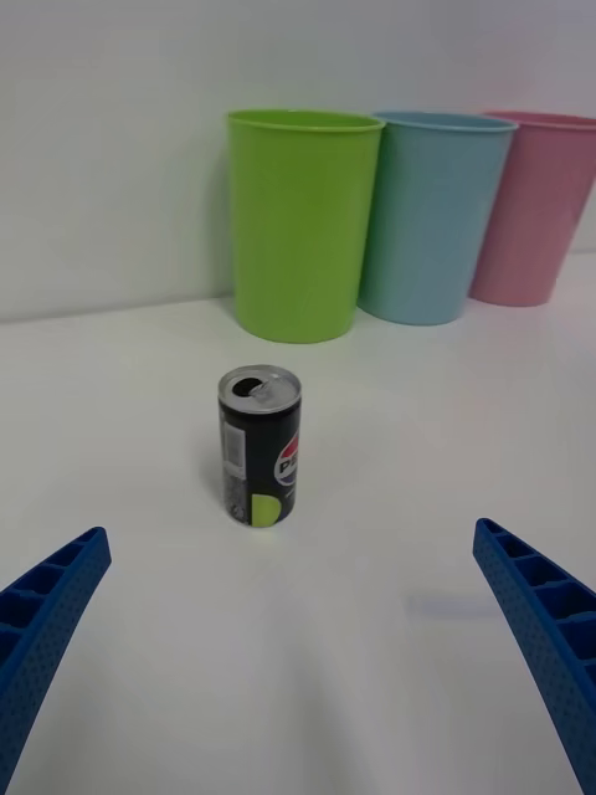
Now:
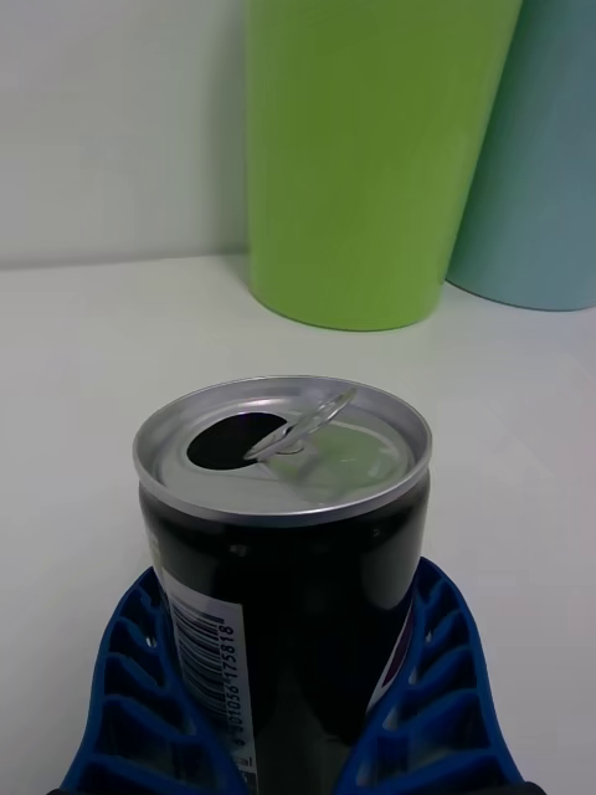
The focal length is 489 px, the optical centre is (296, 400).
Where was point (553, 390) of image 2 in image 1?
[410, 370]
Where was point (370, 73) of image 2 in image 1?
[296, 211]
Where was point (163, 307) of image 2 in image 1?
[185, 333]
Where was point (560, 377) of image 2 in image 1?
[417, 363]
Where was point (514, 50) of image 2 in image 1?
[380, 182]
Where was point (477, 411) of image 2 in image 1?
[365, 382]
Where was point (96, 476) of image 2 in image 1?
[168, 419]
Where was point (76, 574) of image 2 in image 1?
[169, 456]
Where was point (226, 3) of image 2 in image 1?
[216, 155]
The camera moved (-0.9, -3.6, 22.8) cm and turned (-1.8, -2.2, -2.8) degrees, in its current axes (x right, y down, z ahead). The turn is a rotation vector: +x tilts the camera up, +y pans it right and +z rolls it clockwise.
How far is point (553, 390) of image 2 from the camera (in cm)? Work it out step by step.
Same point in image 1: (410, 370)
Lens distortion: small
With the camera's turn undone = (410, 370) rotated by (1.8, 2.2, 2.8) degrees = (432, 360)
Parallax in x = 432 - 553 = -121 px
Pixels from centre = 432 - 296 = 136 px
Depth = (focal length * move right - pixels from centre * move ahead) / parallax = (489 * (-0.9) - 136 * 22.8) / (-121) = (-440.1 - 3100.8) / (-121) = -3540.9 / (-121) = 29.3 cm
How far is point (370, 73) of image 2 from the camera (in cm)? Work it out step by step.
Same point in image 1: (296, 211)
Lens distortion: small
With the camera's turn undone = (296, 211) rotated by (1.8, 2.2, 2.8) degrees = (325, 194)
Parallax in y = 194 - 73 = 121 px
Pixels from centre = 194 - 400 = -206 px
Depth = (focal length * move down - pixels from centre * move ahead) / parallax = (489 * (-3.6) - (-206) * 22.8) / 121 = (-1760.4 - (-4696.8)) / 121 = 2936.4 / 121 = 24.3 cm
